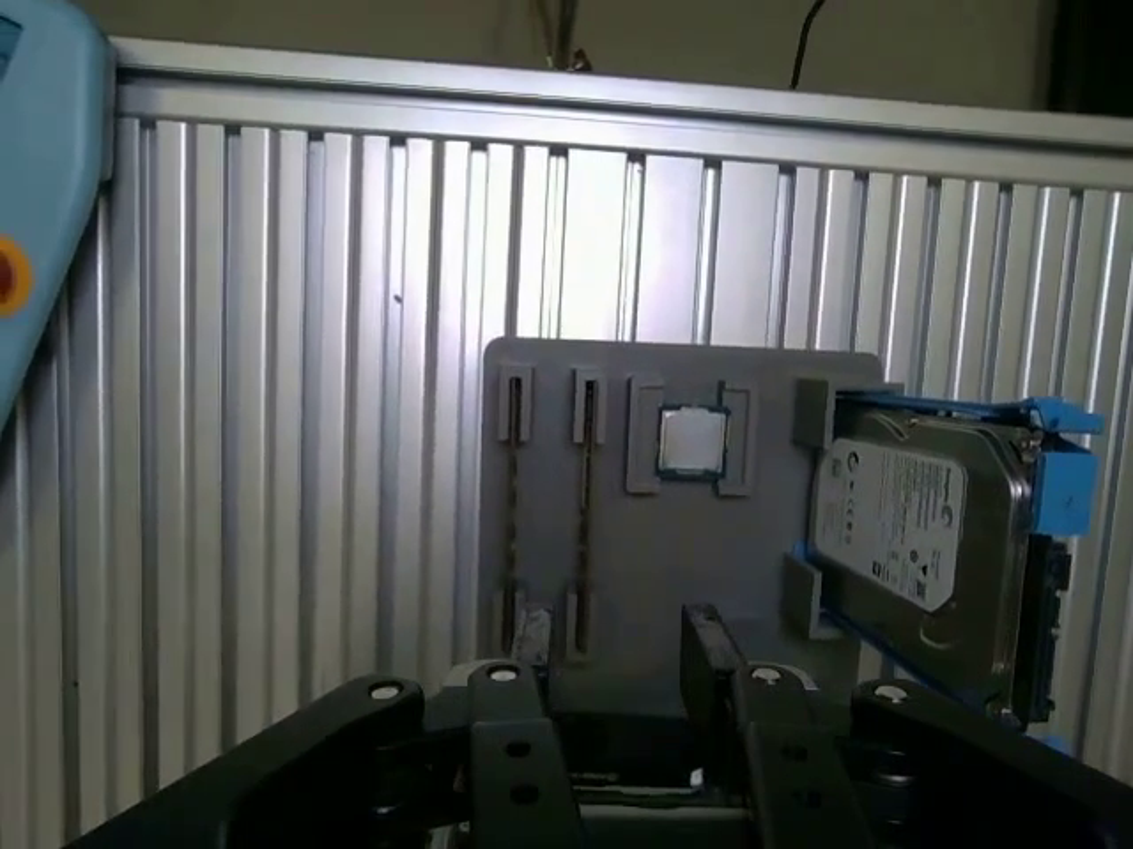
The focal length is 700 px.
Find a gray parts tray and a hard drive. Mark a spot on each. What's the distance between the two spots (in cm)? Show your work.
Gray parts tray: at (694, 517), depth: about 36.4 cm
Hard drive: at (933, 520), depth: about 26.2 cm
Gap across the image: about 7.3 cm
Depth gap = 36.4 - 26.2 = 10.2 cm
Distance = sqrt(gap across the image^2 + depth gap^2) = sqrt(7.3^2 + 10.2^2) = 12.5 cm
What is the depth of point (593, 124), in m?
0.35
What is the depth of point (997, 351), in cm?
37.5
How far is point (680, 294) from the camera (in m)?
0.36
